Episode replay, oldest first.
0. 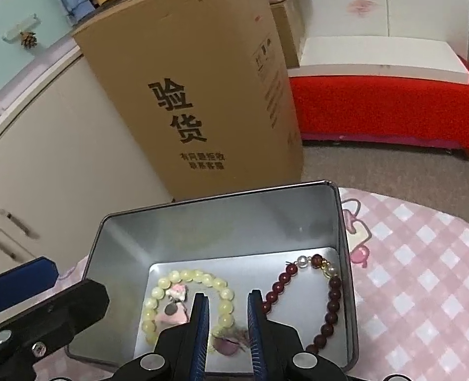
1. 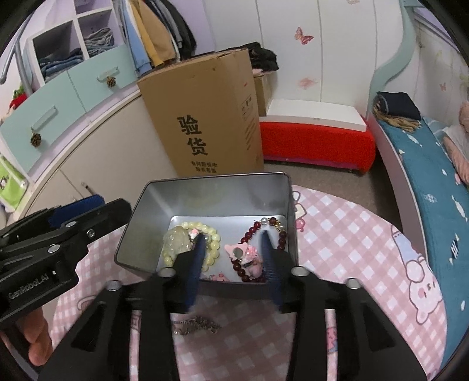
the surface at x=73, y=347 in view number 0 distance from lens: 13.2 cm
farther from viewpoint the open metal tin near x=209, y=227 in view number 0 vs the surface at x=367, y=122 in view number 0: The surface at x=367, y=122 in view number 0
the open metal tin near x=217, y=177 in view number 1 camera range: 16.1 cm
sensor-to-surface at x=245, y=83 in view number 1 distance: 68.3 cm
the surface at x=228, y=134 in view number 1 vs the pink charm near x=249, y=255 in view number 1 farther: The surface at x=228, y=134 in view number 1
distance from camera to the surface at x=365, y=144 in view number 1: 86.4 cm
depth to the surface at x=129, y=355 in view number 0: 17.6 cm
